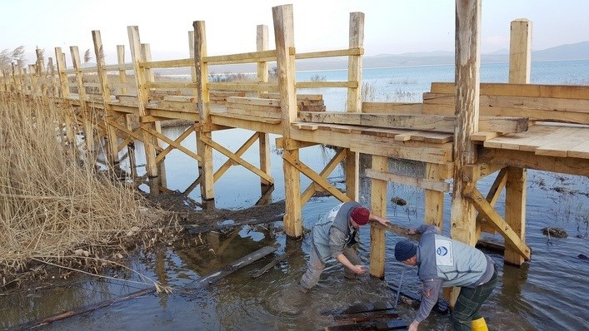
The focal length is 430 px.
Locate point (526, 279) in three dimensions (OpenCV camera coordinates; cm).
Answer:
(322, 158, 600)

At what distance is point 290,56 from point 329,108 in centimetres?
1933

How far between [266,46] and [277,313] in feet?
20.2

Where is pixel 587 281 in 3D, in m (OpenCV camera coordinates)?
(4.01, 1.59, 5.91)

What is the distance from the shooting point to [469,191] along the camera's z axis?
4570 millimetres

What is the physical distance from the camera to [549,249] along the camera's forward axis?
6863 mm

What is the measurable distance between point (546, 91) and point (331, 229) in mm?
2844

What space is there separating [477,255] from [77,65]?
14.1 m

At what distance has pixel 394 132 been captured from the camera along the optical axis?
5.29 metres

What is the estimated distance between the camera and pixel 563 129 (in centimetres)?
510

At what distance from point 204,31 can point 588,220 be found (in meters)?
8.12

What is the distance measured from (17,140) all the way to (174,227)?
9.88ft

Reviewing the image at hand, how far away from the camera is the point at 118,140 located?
20188 millimetres

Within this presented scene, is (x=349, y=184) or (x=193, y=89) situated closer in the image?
(x=349, y=184)

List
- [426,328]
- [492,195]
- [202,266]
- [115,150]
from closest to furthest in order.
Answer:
[426,328], [492,195], [202,266], [115,150]

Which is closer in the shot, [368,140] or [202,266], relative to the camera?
[368,140]

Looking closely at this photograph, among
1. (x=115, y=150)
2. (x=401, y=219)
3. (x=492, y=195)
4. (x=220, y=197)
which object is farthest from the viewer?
(x=115, y=150)

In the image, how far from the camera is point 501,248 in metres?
6.79

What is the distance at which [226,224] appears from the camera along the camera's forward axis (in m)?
8.48

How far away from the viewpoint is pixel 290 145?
6.99 metres

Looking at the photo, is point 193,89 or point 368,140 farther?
point 193,89

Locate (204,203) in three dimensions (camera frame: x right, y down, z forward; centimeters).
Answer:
(-209, 88, 1003)

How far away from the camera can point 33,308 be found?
5734 millimetres
